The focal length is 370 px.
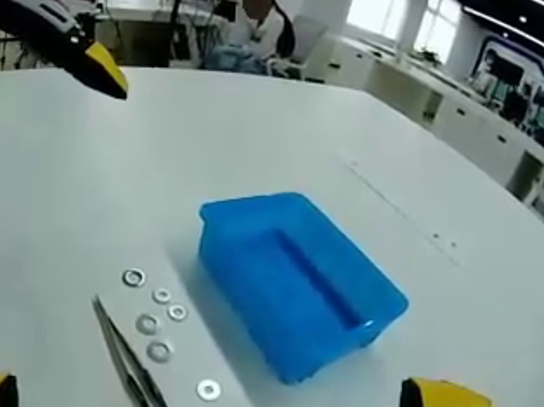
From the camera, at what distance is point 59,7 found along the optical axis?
21.3 cm

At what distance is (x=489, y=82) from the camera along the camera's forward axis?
13.975 feet

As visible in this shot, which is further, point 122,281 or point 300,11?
point 300,11

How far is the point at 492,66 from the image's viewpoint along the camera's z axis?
421.5 centimetres

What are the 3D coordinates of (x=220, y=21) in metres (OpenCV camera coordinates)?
(-0.319, -1.287, 2.341)

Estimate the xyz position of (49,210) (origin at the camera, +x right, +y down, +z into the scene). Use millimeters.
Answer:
(-221, 6, 318)

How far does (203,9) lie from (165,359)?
96.72 inches

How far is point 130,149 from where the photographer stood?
46.1 cm

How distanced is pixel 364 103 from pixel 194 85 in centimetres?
60.1

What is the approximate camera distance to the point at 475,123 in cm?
235.9

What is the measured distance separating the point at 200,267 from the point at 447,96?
9.165ft

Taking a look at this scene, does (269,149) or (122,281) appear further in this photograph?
(269,149)

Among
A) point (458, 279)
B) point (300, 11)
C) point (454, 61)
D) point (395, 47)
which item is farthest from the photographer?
point (454, 61)

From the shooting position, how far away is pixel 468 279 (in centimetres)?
45.4

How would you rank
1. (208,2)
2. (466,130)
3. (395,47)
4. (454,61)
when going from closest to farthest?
(208,2)
(466,130)
(395,47)
(454,61)

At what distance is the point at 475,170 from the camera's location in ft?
3.137

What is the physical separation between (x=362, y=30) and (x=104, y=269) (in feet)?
18.154

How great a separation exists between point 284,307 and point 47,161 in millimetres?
325

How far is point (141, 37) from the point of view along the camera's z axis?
2.216 m

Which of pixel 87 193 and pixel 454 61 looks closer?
pixel 87 193

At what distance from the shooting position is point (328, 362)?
0.264 m

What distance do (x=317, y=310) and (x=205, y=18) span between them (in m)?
2.329

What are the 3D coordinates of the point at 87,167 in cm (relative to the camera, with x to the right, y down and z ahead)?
(-22.0, -4.6, 39.9)
